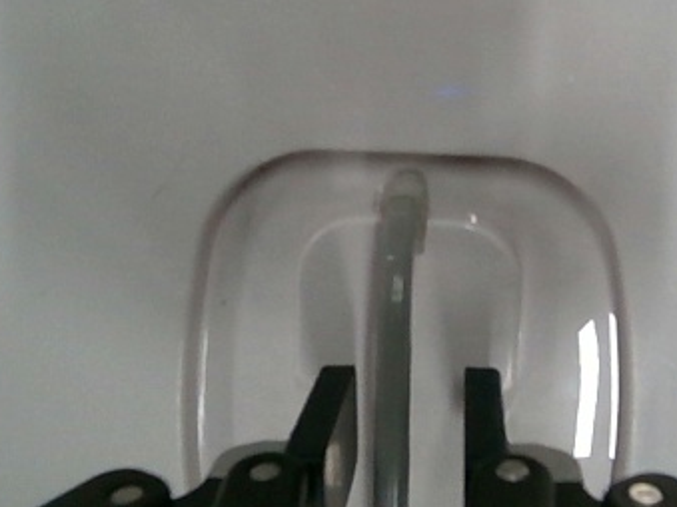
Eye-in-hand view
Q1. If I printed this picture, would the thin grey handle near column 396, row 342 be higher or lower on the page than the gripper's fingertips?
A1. Higher

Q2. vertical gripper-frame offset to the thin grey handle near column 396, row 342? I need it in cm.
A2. Up 2.3 centimetres

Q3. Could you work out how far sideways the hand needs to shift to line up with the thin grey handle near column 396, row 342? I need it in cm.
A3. Left 0.2 centimetres

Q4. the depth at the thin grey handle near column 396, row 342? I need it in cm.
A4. 16.0 centimetres

